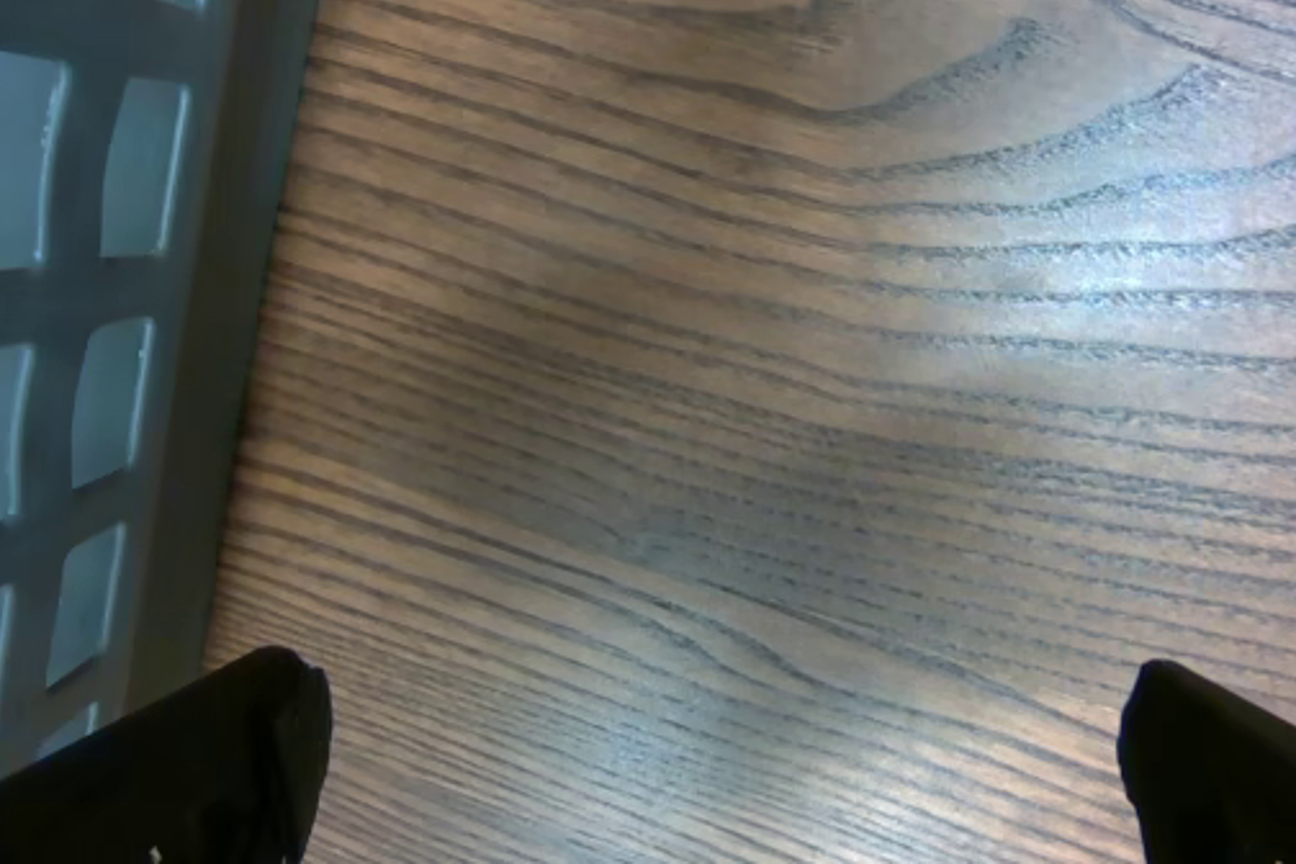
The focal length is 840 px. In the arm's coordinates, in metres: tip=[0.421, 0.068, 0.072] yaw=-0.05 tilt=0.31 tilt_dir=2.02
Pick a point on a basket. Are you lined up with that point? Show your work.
Basket: at (39, 322)
Going straight down, the gripper lands at: (765, 502)
Error right in the image ≈ -0.089 m
Error up in the image ≈ 0.040 m
Image right, in the arm's axes = (cos(yaw), sin(yaw)) = (cos(-0.05), sin(-0.05)) = (0.999, -0.050)
Image up, in the arm's axes = (-sin(yaw), cos(yaw)) = (0.050, 0.999)
Move = error right * image right + error up * image up = -0.089 * (0.999, -0.050) + 0.040 * (0.050, 0.999) = (-0.087, 0.044) m
Target = tip + move = (0.421, 0.068) + (-0.087, 0.044) = (0.334, 0.112) m
Distance to move = sqrt((-0.087)^2 + 0.044^2) = 0.097 m
Lined up (within 0.02 m)? 0.097 >= 0.02, so no
